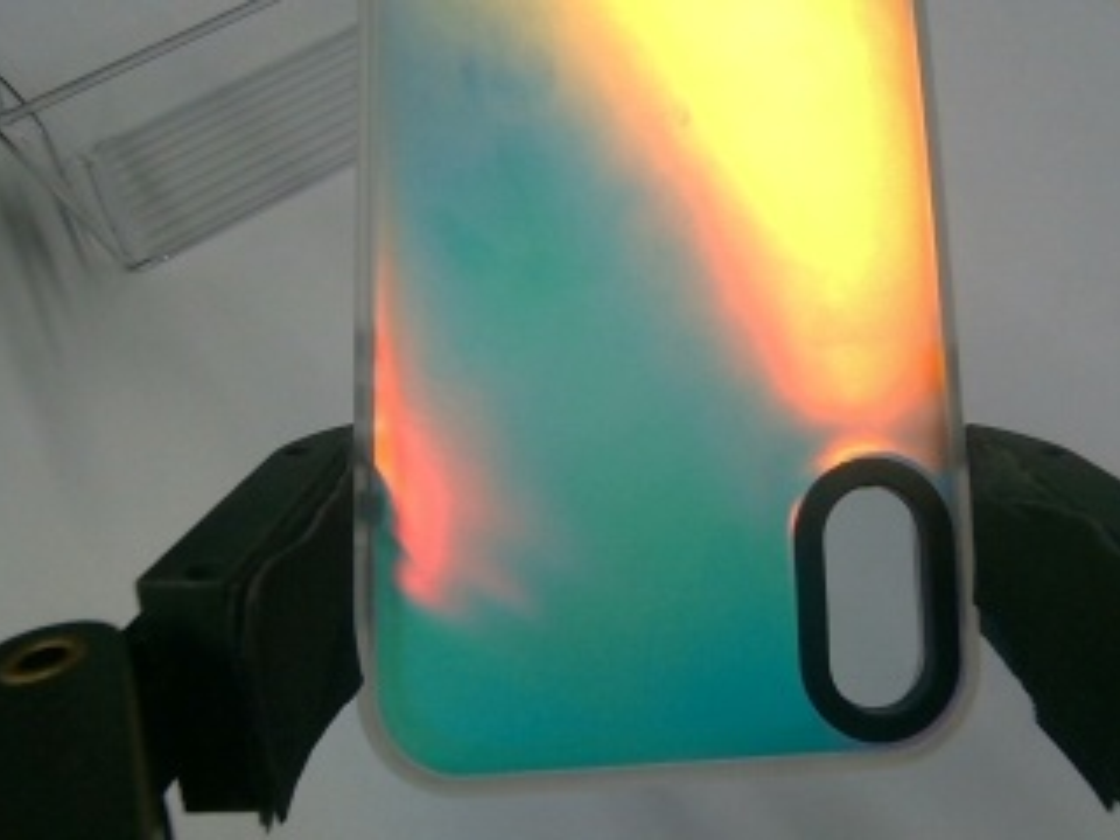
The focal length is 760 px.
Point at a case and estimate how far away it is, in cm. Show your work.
Position in the image: (638, 348)
Endpoints: (362, 390), (957, 390)
Size in pixels = 957 - 362 = 595 px
Actual size ≈ 6.3 cm
Depth = focal length × actual size / size in pixels = 760 × 6.3 / 595 = 8.0 cm
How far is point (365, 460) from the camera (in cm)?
7.8
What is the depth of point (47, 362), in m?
0.284
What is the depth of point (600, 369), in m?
0.080
